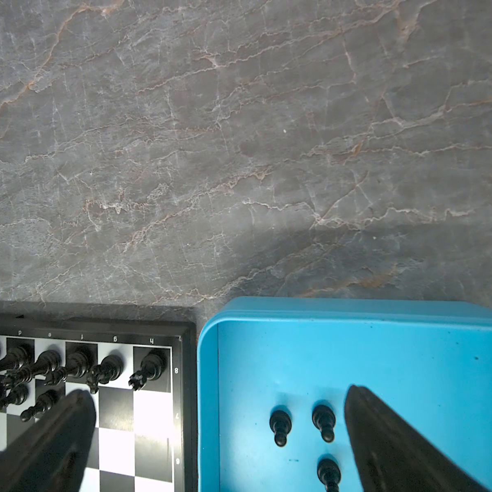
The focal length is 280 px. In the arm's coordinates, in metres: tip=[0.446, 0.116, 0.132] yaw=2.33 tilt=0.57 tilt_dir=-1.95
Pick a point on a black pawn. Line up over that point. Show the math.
Black pawn: pixel (280, 422)
Going straight down, the gripper lands at: (255, 322)
Offset right in the picture ≈ 0.018 m
Offset up in the picture ≈ -0.062 m
Picture right, in the arm's axes = (cos(yaw), sin(yaw)) = (cos(2.33), sin(2.33)) = (-0.688, 0.725)
Picture up, in the arm's axes = (-sin(yaw), cos(yaw)) = (-0.725, -0.688)
Move = offset right × picture right + offset up × picture up = 0.018 × (-0.688, 0.725) + (-0.062) × (-0.725, -0.688) = (0.033, 0.056) m
Goal = tip + move = (0.446, 0.116) + (0.033, 0.056) = (0.479, 0.172) m
Distance to move = √(0.033² + 0.056²) = 0.065 m
Lined up to begin with (within 0.02 m)? 0.065 ≥ 0.02, so no
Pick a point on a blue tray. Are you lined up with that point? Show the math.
Blue tray: pixel (490, 383)
Going straight down, the gripper lands at: (255, 322)
Offset right in the picture ≈ 0.147 m
Offset up in the picture ≈ -0.029 m
Picture right, in the arm's axes = (cos(yaw), sin(yaw)) = (cos(2.33), sin(2.33)) = (-0.688, 0.725)
Picture up, in the arm's axes = (-sin(yaw), cos(yaw)) = (-0.725, -0.688)
Move = offset right × picture right + offset up × picture up = 0.147 × (-0.688, 0.725) + (-0.029) × (-0.725, -0.688) = (-0.080, 0.127) m
Goal = tip + move = (0.446, 0.116) + (-0.080, 0.127) = (0.366, 0.243) m
Distance to move = √((-0.080)² + 0.127²) = 0.150 m
Lined up (within 0.02 m)? 0.150 ≥ 0.02, so no
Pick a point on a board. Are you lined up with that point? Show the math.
Board: pixel (141, 458)
Going straight down, the gripper lands at: (255, 322)
Offset right in the picture ≈ -0.087 m
Offset up in the picture ≈ -0.099 m
Picture right, in the arm's axes = (cos(yaw), sin(yaw)) = (cos(2.33), sin(2.33)) = (-0.688, 0.725)
Picture up, in the arm's axes = (-sin(yaw), cos(yaw)) = (-0.725, -0.688)
Move = offset right × picture right + offset up × picture up = -0.087 × (-0.688, 0.725) + (-0.099) × (-0.725, -0.688) = (0.132, 0.005) m
Goal = tip + move = (0.446, 0.116) + (0.132, 0.005) = (0.578, 0.121) m
Distance to move = √(0.132² + 0.005²) = 0.132 m
Lined up (within 0.02 m)? 0.132 ≥ 0.02, so no
